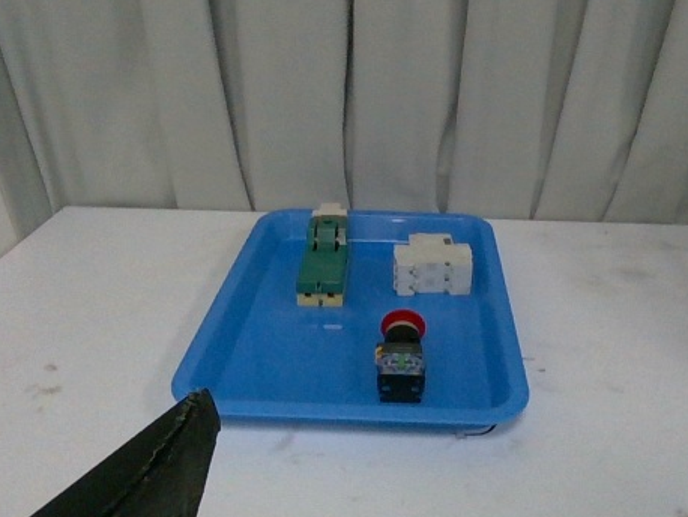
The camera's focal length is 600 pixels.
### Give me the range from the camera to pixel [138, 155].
approximately 74.2 cm

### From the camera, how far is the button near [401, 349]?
approximately 46.6 cm

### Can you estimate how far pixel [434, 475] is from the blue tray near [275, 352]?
approximately 18.3 cm

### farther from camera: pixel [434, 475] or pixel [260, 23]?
pixel [260, 23]

